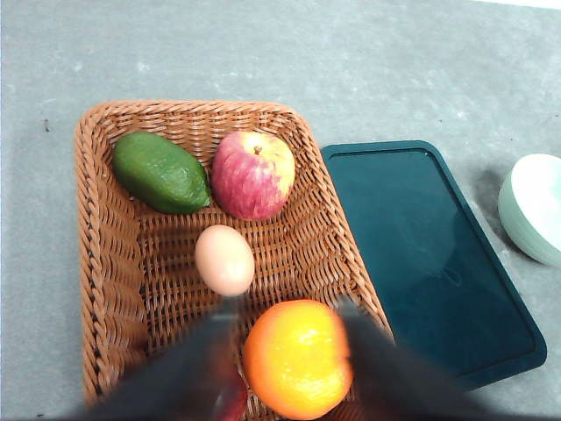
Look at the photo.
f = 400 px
Prompt: Where the basket @ (x=145, y=293) currently is, that's where the orange @ (x=296, y=364) should go; what's the move in the camera's left/right, up/down and forward/back directions? Use mm. Count left and down and forward as positive.
Response: (116, -33, 57)

Prompt: Please say whether the basket @ (x=145, y=293) appears left or right of the red apple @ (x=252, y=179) in the photo.
Response: left

Prompt: Relative to the brown egg @ (x=224, y=260), how far left/right, up/down and forward/back is the orange @ (x=296, y=364), using the camera's directions? Use mm. Positive means left and down and forward.
Response: (-53, 59, -46)

Prompt: Does the brown egg come in wider than 70 millimetres?
Response: No.

Prompt: Is the red apple more than 52 millimetres wide?
Response: Yes.

Prompt: With respect to the picture, does the orange @ (x=296, y=364) head down or up to reach the red apple?
Response: up

